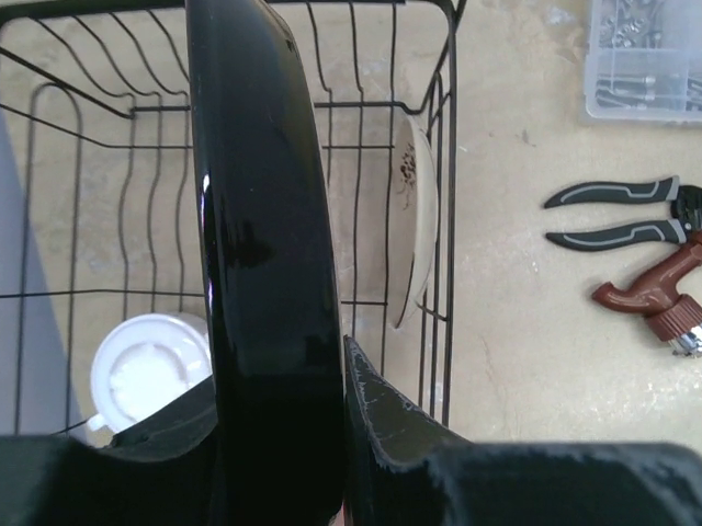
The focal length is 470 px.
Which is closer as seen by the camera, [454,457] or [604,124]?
[454,457]

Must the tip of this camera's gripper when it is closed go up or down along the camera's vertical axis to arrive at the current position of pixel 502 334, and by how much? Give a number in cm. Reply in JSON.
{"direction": "down", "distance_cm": 3.6}

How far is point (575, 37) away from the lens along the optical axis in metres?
0.41

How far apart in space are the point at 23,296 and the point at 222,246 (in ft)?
1.52

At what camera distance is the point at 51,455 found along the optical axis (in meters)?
0.04

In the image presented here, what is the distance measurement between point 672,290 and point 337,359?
1.256 ft

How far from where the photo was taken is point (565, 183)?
1.342 ft

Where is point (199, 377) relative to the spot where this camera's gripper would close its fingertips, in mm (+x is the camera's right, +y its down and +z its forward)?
(-104, 64, 213)

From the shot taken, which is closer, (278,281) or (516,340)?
(278,281)

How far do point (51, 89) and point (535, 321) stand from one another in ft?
1.69

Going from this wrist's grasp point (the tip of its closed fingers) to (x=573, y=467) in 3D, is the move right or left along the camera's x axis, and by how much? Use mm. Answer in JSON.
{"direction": "right", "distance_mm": 29}

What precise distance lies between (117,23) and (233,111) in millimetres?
478

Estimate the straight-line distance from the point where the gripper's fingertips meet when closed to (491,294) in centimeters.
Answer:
29.7

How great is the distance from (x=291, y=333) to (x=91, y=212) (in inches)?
17.65

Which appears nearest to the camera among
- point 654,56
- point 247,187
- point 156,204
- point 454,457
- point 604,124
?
point 454,457

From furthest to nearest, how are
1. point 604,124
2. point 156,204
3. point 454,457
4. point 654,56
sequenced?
point 156,204 > point 604,124 > point 654,56 > point 454,457

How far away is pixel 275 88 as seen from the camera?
87mm

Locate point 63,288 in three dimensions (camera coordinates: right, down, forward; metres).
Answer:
(-0.287, 0.026, 0.455)

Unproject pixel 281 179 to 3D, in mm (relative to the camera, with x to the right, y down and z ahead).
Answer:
(-13, -15, 84)

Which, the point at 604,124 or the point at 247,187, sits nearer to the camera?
the point at 247,187

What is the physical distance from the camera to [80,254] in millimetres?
453

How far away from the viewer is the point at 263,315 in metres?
0.08

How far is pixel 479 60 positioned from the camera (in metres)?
0.42

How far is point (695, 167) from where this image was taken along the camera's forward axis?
40.0cm

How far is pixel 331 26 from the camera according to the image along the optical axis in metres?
0.43

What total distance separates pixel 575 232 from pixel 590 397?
139 mm

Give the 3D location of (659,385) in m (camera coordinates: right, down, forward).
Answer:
(0.254, 0.101, 0.398)
